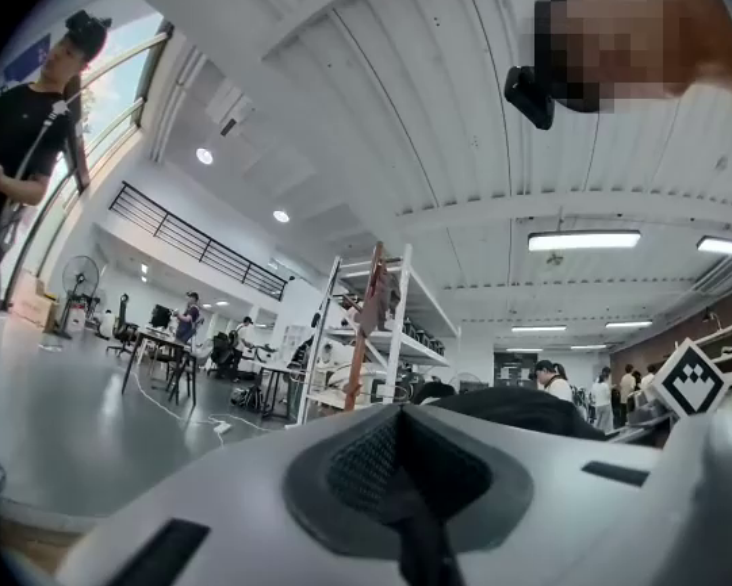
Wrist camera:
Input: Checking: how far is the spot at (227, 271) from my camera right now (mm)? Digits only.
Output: 5675
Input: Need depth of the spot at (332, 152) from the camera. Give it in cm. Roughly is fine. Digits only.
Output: 149
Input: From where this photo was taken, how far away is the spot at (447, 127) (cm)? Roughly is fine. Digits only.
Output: 121
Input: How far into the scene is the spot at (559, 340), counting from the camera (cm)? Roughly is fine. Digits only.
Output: 371
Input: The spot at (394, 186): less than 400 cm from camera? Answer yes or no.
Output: yes
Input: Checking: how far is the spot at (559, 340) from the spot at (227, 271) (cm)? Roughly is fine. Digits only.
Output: 943
